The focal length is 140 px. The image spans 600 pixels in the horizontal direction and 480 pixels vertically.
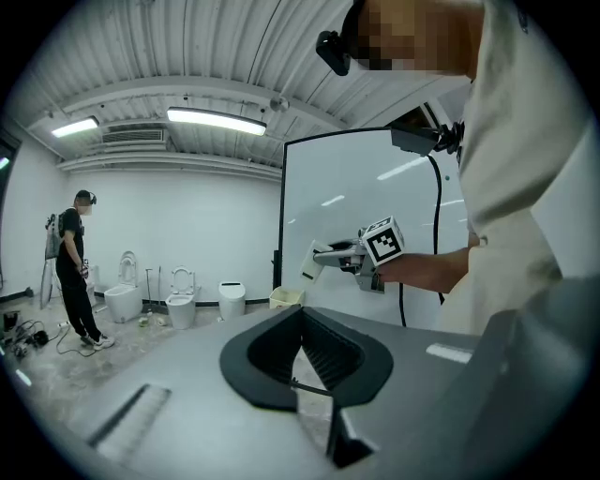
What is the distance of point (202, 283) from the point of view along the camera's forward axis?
2.21m

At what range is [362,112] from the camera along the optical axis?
1.36 metres

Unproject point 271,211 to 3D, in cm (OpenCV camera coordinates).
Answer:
(-60.7, -58.2, 295.2)

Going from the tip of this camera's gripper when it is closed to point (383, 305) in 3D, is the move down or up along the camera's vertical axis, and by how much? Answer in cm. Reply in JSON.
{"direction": "down", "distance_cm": 20.4}

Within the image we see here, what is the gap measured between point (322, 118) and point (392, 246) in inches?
77.18

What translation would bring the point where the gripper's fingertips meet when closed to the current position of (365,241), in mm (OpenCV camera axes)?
(113, -48, 138)

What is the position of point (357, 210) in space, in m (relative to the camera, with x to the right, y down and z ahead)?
(0.230, -0.112, 0.534)

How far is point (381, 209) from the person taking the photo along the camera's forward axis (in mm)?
501

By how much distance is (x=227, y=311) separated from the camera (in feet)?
5.76

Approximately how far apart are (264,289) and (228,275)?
78.3cm

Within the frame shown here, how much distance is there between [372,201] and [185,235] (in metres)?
2.85

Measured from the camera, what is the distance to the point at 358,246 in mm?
281

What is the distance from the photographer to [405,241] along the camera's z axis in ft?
1.51

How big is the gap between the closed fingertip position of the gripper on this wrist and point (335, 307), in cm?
50.6

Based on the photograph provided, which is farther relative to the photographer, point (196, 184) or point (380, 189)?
point (196, 184)

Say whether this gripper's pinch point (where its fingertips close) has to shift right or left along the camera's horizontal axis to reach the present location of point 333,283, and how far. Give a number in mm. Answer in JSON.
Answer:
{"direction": "right", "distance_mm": 128}

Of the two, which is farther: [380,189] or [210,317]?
[210,317]

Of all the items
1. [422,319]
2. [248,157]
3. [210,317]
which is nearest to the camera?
[422,319]

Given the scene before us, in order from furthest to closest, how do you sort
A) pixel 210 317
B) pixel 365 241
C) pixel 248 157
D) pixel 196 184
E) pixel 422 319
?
pixel 248 157 > pixel 196 184 > pixel 210 317 > pixel 422 319 > pixel 365 241

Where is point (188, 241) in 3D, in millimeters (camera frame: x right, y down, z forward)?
(-1992, 51, 2160)

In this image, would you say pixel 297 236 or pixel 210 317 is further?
pixel 210 317

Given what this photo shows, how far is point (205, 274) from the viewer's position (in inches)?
88.88

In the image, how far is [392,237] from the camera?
228mm

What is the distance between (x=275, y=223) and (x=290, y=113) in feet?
6.71

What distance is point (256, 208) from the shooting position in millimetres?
2800

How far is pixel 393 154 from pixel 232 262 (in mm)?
2754

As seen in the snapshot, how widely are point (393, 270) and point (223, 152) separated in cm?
319.6
